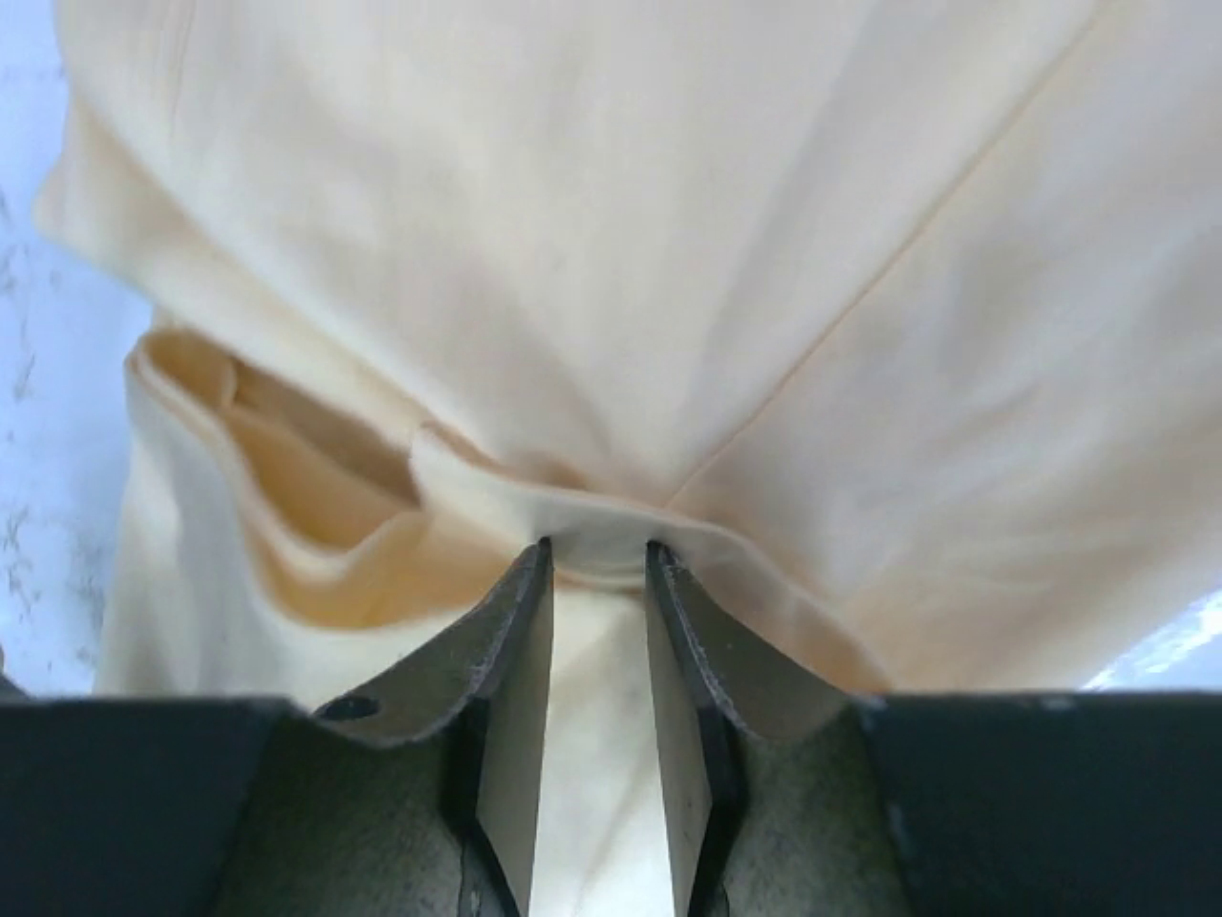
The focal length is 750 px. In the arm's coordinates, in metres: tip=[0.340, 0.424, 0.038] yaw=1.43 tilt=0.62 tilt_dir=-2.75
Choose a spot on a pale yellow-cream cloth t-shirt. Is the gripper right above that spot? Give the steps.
Pale yellow-cream cloth t-shirt: at (825, 297)
Going straight down, the gripper lands at: (600, 560)
Gap right in the image ≈ 0.038 m
Gap up in the image ≈ 0.054 m
Image right, in the arm's axes = (cos(yaw), sin(yaw)) = (cos(1.43), sin(1.43)) = (0.140, 0.990)
Image up, in the arm's axes = (-sin(yaw), cos(yaw)) = (-0.990, 0.140)
Move = gap right × image right + gap up × image up = 0.038 × (0.140, 0.990) + 0.054 × (-0.990, 0.140) = (-0.048, 0.045) m
Goal = tip + move = (0.340, 0.424) + (-0.048, 0.045) = (0.292, 0.469) m
Length of the move = √((-0.048)² + 0.045²) = 0.066 m
Lined up (within 0.02 m)? 0.066 ≥ 0.02, so no
